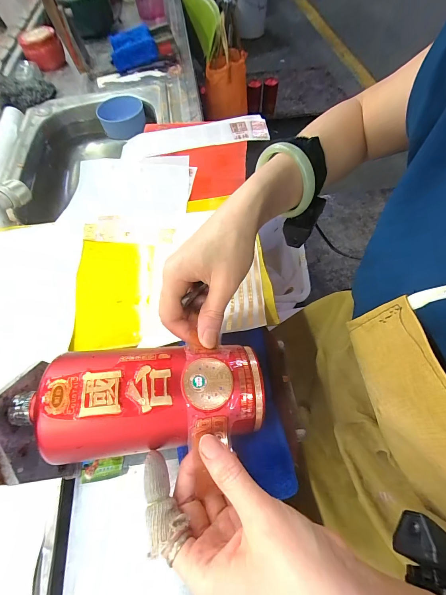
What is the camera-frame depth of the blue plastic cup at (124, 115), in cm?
67.9
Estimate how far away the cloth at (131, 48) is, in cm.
72.3
